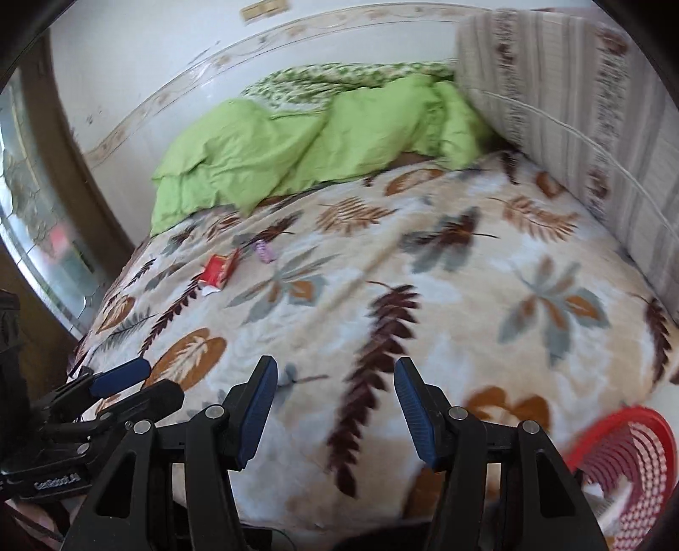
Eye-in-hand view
In terms of depth, which comes first from the camera: the small pale purple wrapper at (264, 251) or the leaf-patterned fleece blanket at (425, 297)?
the leaf-patterned fleece blanket

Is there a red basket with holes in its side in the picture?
Yes, there is.

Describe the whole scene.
A bed is covered with a cream blanket printed with brown, rust and grey leaves, and bright green fabric is heaped along the far side by a pale wall. A red packet and a small purple item lie on the blanket, with a striped, patterned fabric surface at the right and a red perforated basket at the lower right. Black gripper parts reach in from the bottom and left edges.

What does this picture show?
It shows a bed with a leaf-print blanket and a few small items on it, seen from a camera mounted on a black gripper.

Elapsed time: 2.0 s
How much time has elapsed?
2.0 s

